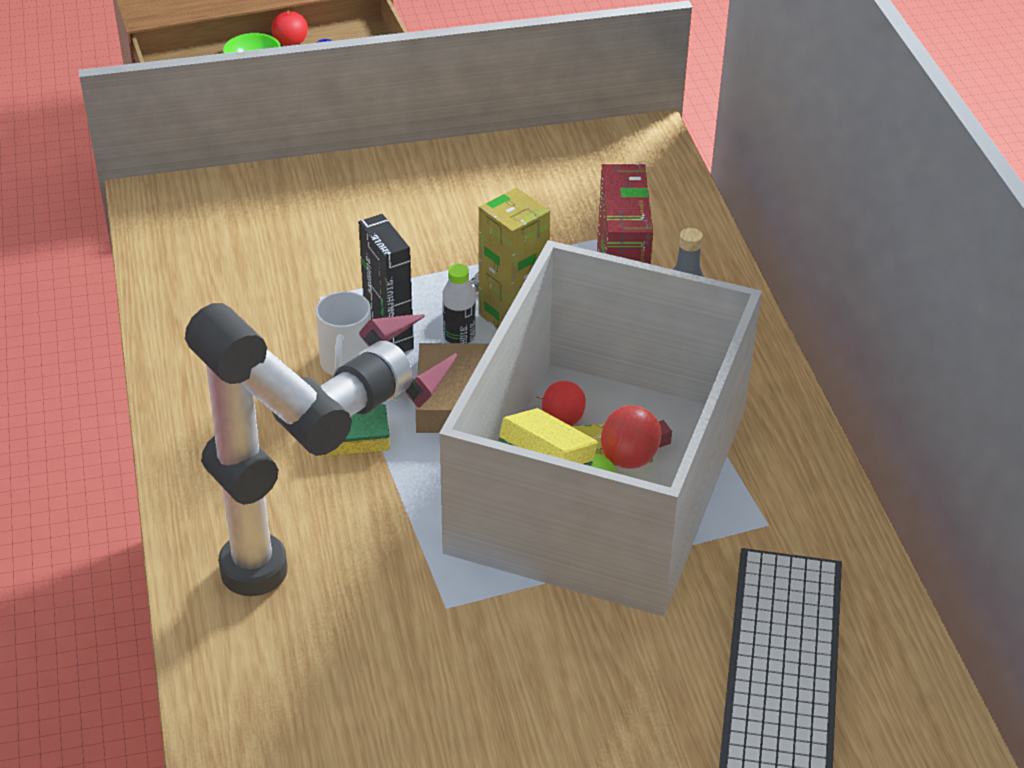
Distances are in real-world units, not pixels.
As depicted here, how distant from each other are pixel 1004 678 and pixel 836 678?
0.267m

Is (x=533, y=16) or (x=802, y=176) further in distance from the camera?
(x=533, y=16)

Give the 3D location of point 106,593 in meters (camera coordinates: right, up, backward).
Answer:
(-0.773, -0.399, -3.366)

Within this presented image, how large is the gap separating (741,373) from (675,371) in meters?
0.144

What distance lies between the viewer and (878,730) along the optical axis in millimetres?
2096

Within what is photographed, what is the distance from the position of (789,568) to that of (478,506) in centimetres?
41.0

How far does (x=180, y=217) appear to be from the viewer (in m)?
2.801

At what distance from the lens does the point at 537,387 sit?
2.518 metres

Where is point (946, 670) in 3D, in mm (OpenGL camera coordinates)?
(532, -351, -2162)

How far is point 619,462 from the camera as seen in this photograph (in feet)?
7.337

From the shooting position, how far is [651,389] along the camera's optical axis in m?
2.515

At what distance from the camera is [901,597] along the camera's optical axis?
2246 mm

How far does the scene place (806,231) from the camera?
273.1 centimetres

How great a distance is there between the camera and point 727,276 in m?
2.708

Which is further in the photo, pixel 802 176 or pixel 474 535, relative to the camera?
pixel 802 176

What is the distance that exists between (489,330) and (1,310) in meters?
1.751

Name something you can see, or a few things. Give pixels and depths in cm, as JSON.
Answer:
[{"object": "box", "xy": [386, 274], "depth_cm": 245.8}, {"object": "keyboard", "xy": [782, 663], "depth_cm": 214.6}]

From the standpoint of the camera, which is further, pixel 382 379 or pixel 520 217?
pixel 520 217
